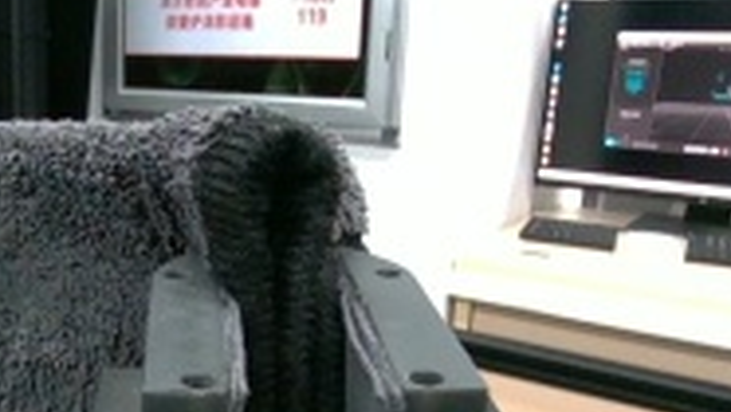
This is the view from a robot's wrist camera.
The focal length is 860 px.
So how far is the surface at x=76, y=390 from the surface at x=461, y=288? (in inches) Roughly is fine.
Around 52 inches, point to point.
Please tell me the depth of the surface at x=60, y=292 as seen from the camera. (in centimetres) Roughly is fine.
About 13 centimetres.
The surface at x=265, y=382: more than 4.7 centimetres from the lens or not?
yes
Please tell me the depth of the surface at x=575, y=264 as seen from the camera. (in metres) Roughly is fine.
The depth is 1.43 metres.
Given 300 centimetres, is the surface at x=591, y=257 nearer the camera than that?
yes
